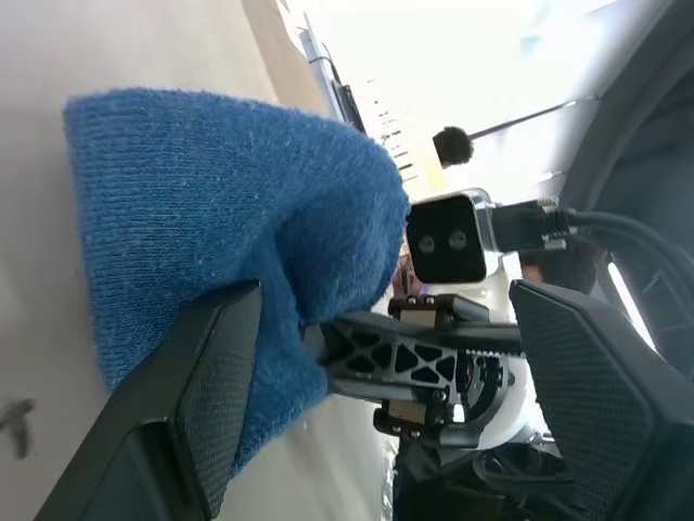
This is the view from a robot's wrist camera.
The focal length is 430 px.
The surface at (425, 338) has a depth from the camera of 15.0 centimetres.
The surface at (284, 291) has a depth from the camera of 11.5 centimetres.
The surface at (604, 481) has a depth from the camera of 6.5 centimetres.
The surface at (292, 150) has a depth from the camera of 9.4 centimetres.
